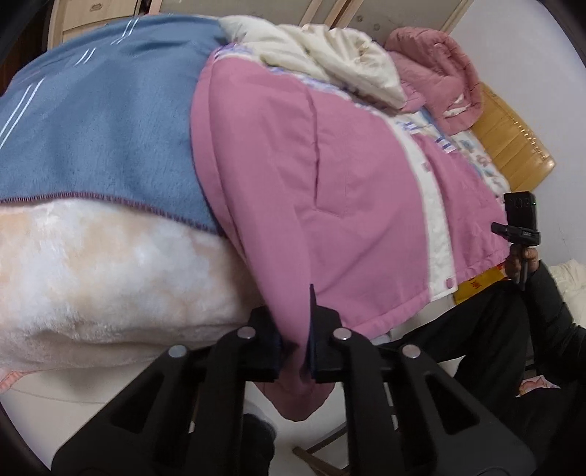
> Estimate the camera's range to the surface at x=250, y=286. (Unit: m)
0.126
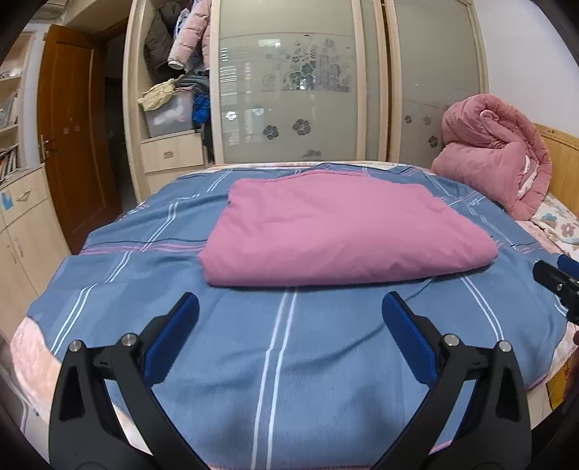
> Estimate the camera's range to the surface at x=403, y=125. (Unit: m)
1.073
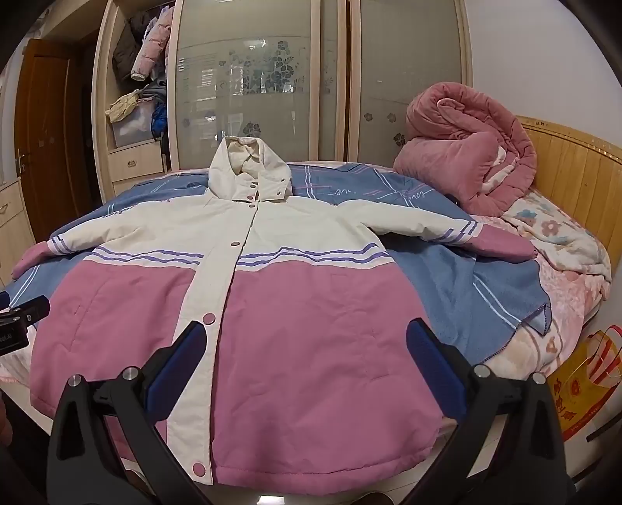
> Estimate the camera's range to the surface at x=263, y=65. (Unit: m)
0.947
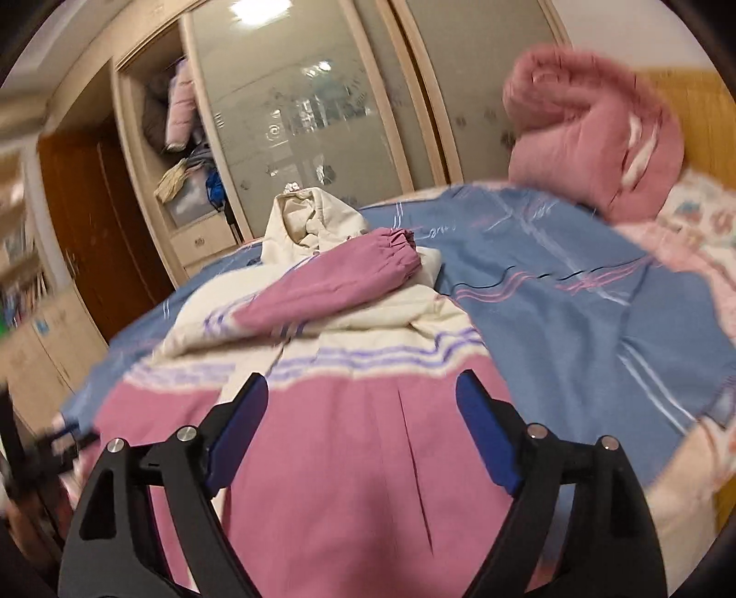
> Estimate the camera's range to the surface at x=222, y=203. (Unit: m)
1.253
